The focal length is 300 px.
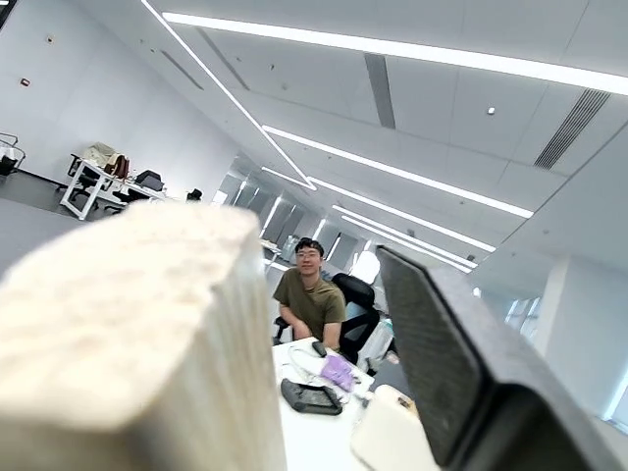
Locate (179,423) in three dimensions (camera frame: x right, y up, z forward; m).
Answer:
(-0.018, -0.025, 0.042)

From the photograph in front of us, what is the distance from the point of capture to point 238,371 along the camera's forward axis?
0.06 m

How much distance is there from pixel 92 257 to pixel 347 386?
3.350ft

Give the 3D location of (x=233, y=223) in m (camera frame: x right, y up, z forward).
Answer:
(-0.018, 0.005, 0.067)

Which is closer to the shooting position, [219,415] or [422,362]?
[219,415]

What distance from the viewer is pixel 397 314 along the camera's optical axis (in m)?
0.09

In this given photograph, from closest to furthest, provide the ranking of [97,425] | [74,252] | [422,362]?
[97,425]
[74,252]
[422,362]

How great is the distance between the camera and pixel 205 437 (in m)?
0.05

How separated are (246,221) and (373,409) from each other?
742 millimetres

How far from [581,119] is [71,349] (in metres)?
2.82

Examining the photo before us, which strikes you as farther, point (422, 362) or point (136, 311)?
point (422, 362)

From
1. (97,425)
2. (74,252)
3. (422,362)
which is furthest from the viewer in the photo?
(422,362)

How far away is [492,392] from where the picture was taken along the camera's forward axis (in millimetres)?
53

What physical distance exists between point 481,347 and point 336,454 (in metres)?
0.72

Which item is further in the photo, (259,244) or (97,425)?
(259,244)

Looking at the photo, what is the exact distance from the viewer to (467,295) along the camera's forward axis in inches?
2.67

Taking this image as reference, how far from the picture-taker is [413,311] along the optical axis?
0.251 ft

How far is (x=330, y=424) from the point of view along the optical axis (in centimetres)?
74.4

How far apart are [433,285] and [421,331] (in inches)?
0.50

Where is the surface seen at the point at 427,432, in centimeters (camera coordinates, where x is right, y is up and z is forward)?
(3.0, -4.8, 7.6)

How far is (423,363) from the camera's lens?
0.07m

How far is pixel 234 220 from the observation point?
0.07 m
